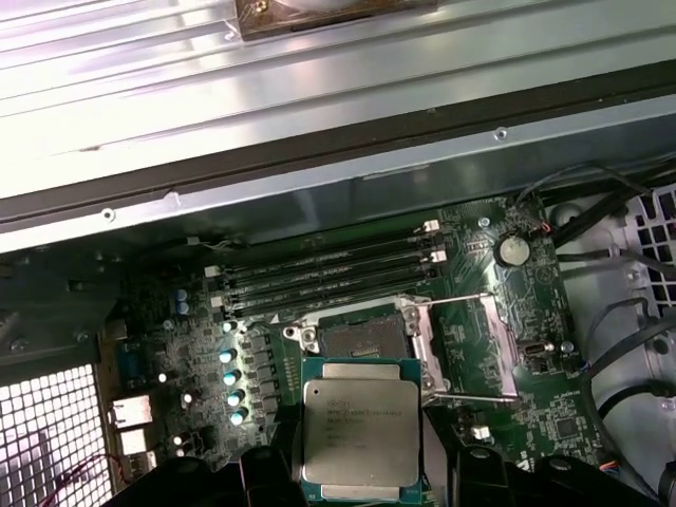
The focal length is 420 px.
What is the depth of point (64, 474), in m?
0.211
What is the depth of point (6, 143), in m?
0.324
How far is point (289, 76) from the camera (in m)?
0.326
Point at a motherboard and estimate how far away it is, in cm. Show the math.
Position in the image: (451, 287)
Edge pixels: (148, 392), (572, 327)
Size in pixels = √((572 - 148)² + (392 - 327)²) = 429 px
Actual size ≈ 28.1 cm
Depth = focal length · actual size / size in pixels = 420 · 28.1 / 429 = 27.5 cm
